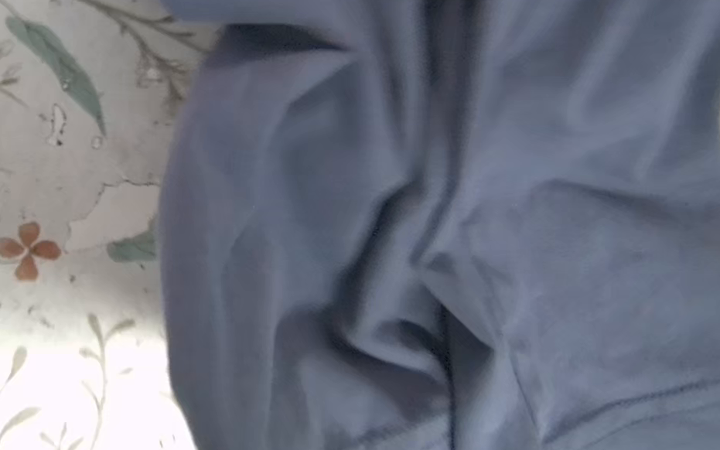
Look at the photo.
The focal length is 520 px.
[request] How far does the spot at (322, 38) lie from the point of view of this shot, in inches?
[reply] around 5.0 inches
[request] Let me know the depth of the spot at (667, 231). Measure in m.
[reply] around 0.192 metres
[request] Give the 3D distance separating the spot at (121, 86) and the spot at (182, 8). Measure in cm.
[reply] around 2.6 centimetres
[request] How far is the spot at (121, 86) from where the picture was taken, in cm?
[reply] around 12.9 centimetres
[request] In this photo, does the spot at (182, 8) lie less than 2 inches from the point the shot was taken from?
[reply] no
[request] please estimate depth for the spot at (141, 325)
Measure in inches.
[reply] around 5.6 inches
